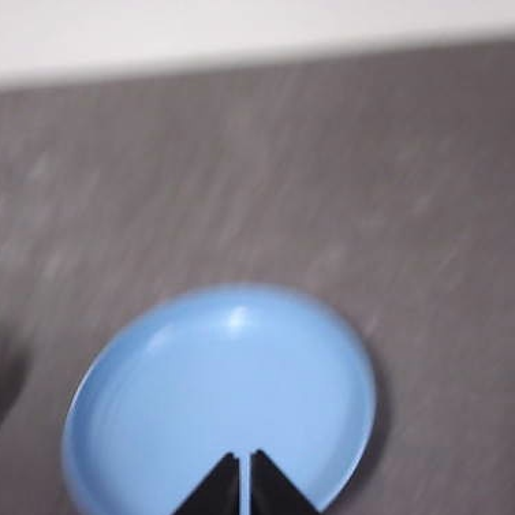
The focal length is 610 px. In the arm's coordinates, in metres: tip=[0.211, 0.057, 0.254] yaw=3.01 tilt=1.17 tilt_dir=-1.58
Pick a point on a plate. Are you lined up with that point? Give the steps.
Plate: at (219, 403)
Spot straight below the gripper: below the picture
Error right in the picture ≈ -0.077 m
Error up in the picture ≈ 0.195 m
Picture right, in the arm's axes = (cos(yaw), sin(yaw)) = (cos(3.01), sin(3.01)) = (-0.991, 0.131)
Picture up, in the arm's axes = (-sin(yaw), cos(yaw)) = (-0.131, -0.991)
Move = error right × picture right + error up × picture up = -0.077 × (-0.991, 0.131) + 0.195 × (-0.131, -0.991) = (0.051, -0.203) m
New position = tip + move = (0.211, 0.057) + (0.051, -0.203) = (0.262, -0.146) m
Distance to move = √(0.051² + (-0.203)²) = 0.209 m
Lined up (within 0.02 m)? 0.209 ≥ 0.02, so no
